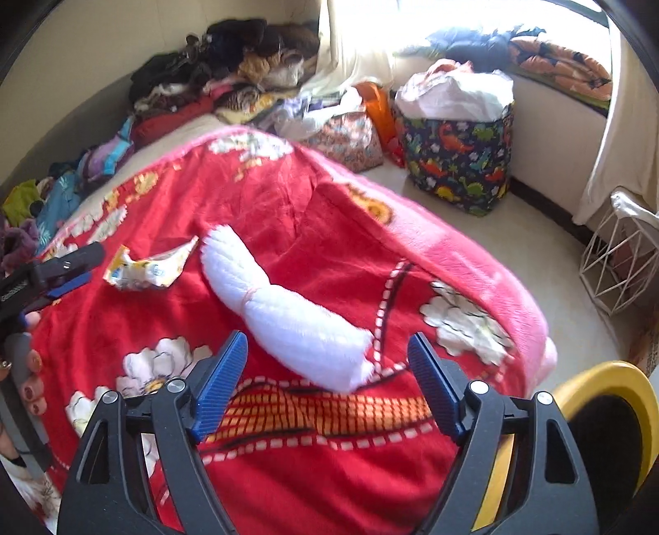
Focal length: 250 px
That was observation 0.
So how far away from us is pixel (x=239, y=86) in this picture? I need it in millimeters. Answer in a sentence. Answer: The photo places pixel (x=239, y=86) at a depth of 1173 mm.
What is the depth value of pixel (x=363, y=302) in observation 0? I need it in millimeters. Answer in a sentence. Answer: Pixel (x=363, y=302) in observation 0 appears at a camera distance of 181 mm.
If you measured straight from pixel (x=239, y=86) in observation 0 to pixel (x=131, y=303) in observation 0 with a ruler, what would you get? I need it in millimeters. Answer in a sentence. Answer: Going straight from pixel (x=239, y=86) in observation 0 to pixel (x=131, y=303) in observation 0 covers 1558 mm.
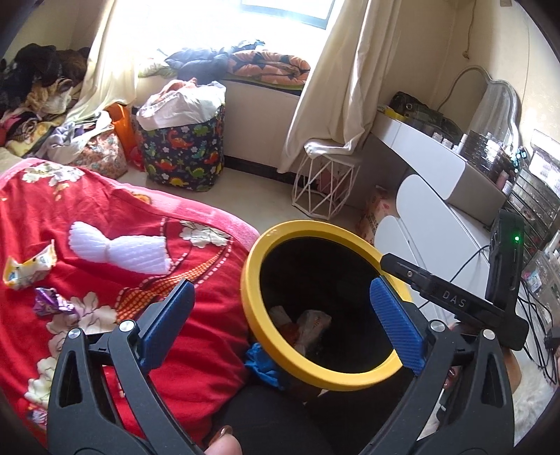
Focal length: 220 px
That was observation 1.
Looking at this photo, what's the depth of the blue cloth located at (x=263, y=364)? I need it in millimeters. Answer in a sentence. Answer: The depth of the blue cloth located at (x=263, y=364) is 218 mm.
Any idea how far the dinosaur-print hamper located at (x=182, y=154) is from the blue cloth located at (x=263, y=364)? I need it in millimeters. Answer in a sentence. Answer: A string stretched from the dinosaur-print hamper located at (x=182, y=154) to the blue cloth located at (x=263, y=364) would measure 1087 mm.
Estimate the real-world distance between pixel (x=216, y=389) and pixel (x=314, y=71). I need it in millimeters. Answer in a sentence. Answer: In the real scene, pixel (x=216, y=389) and pixel (x=314, y=71) are separated by 1292 mm, point to point.
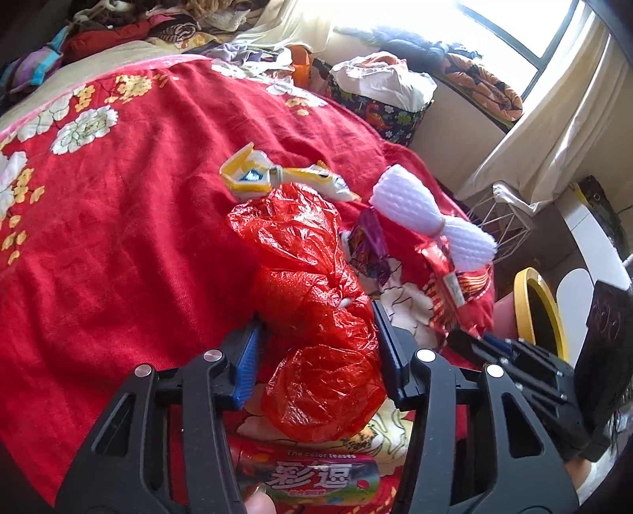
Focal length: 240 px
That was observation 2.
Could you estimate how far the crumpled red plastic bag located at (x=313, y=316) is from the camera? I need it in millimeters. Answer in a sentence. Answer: In this image, the depth of the crumpled red plastic bag located at (x=313, y=316) is roughly 95 mm.
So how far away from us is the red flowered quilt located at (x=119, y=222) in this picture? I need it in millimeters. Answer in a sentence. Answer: From the lens, the red flowered quilt located at (x=119, y=222) is about 127 mm away.
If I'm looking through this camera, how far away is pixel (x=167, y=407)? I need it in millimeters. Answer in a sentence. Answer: The camera sees pixel (x=167, y=407) at a depth of 60 mm.
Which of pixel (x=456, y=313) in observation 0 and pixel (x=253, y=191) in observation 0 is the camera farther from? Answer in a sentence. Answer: Of pixel (x=456, y=313) in observation 0 and pixel (x=253, y=191) in observation 0, the one with the larger depth is pixel (x=253, y=191) in observation 0.
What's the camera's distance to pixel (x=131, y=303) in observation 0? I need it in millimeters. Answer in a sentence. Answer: Seen from the camera, pixel (x=131, y=303) in observation 0 lies at a depth of 197 mm.
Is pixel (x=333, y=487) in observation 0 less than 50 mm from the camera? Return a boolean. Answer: False
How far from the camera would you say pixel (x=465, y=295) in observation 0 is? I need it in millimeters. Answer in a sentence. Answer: The range from the camera to pixel (x=465, y=295) in observation 0 is 163 mm.
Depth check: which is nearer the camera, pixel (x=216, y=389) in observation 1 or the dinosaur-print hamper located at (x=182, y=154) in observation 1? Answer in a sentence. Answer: Between pixel (x=216, y=389) in observation 1 and the dinosaur-print hamper located at (x=182, y=154) in observation 1, the one closer to the camera is pixel (x=216, y=389) in observation 1.
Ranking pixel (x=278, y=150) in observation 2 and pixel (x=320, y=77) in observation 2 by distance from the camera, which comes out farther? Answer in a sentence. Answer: Between pixel (x=278, y=150) in observation 2 and pixel (x=320, y=77) in observation 2, the one lying at greater depth is pixel (x=320, y=77) in observation 2.
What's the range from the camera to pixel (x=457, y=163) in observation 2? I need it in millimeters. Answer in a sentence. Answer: The distance from the camera to pixel (x=457, y=163) in observation 2 comes out to 1219 mm.
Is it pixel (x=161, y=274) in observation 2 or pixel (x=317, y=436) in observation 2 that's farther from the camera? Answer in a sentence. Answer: Of pixel (x=161, y=274) in observation 2 and pixel (x=317, y=436) in observation 2, the one farther from the camera is pixel (x=161, y=274) in observation 2.
